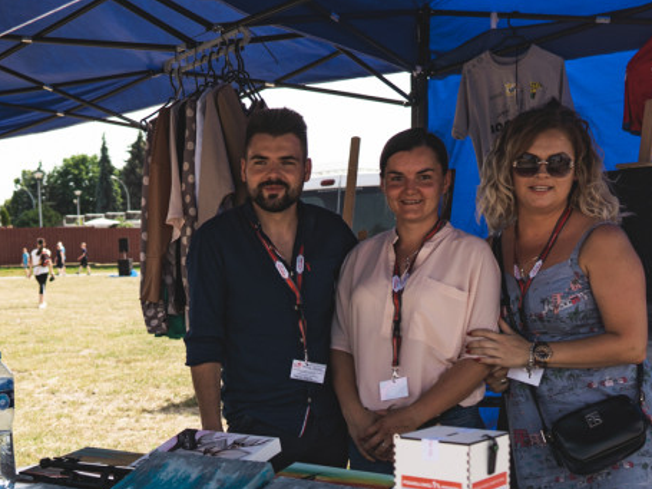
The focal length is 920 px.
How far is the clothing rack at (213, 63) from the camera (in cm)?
351.4
